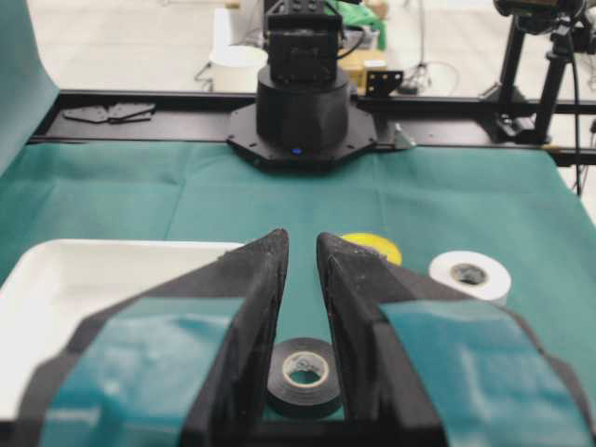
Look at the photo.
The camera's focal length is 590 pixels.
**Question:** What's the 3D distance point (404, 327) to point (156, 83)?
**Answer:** 330.6 cm

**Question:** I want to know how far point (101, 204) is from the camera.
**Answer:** 66.9 cm

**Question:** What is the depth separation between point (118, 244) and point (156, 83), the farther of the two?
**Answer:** 267.2 cm

